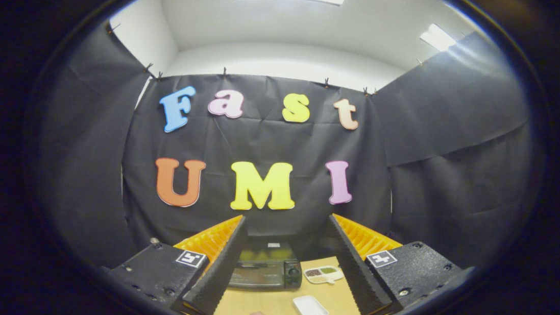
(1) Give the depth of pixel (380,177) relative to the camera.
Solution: 0.962 m.
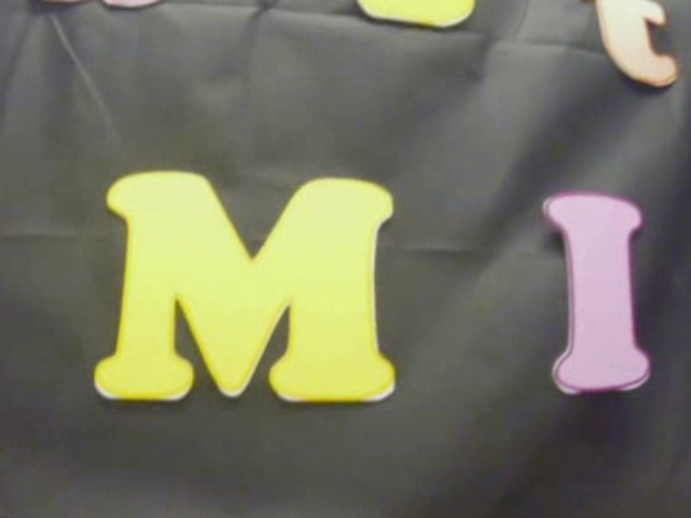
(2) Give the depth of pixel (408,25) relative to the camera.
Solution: 0.762 m.
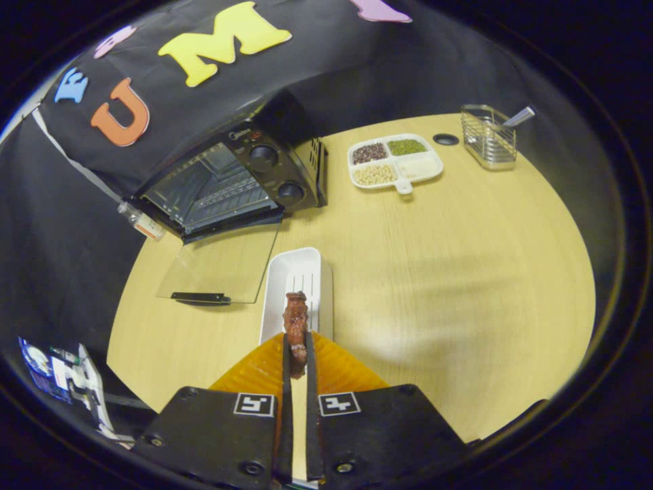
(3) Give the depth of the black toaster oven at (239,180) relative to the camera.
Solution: 0.443 m.
